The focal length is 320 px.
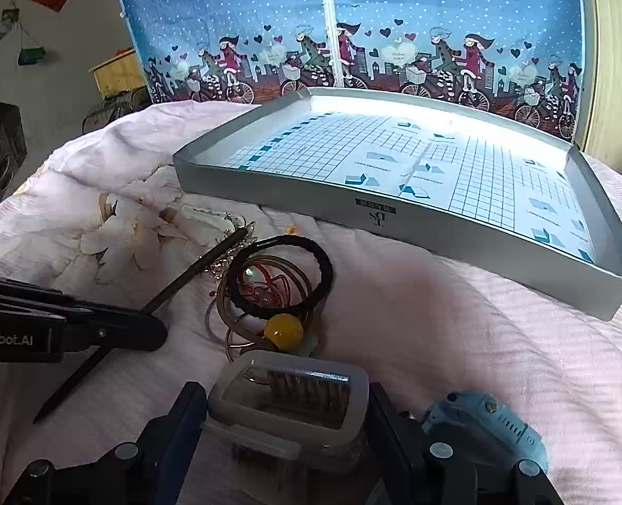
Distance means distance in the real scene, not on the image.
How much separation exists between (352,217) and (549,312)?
127 millimetres

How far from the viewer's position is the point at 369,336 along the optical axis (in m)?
0.142

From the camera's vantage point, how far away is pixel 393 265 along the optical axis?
0.172m

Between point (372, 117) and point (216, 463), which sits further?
point (372, 117)

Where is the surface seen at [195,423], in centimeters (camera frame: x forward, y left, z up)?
(8.8, 3.7, -5.5)

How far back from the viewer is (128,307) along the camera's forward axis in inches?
6.75

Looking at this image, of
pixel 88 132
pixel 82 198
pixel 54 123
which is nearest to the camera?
pixel 82 198

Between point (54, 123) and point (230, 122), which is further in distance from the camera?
point (54, 123)

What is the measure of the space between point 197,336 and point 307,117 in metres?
0.323

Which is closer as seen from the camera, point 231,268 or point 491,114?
point 231,268

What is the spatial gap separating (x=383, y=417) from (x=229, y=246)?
0.483 feet

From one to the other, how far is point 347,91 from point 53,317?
399 millimetres

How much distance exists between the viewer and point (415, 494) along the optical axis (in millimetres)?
55

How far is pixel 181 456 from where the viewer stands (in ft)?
0.231

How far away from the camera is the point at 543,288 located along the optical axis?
141 millimetres

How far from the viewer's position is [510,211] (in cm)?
20.6

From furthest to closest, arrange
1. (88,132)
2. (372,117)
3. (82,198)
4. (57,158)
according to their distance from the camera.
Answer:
(88,132) → (57,158) → (372,117) → (82,198)

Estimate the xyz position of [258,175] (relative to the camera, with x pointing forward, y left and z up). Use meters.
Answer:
(0.206, 0.034, 0.052)

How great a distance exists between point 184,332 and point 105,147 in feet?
1.192

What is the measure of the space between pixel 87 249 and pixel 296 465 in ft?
0.739

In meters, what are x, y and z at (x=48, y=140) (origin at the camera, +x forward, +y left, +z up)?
(1.478, 1.670, 0.842)

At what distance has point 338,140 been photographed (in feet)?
1.031

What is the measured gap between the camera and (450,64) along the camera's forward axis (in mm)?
720
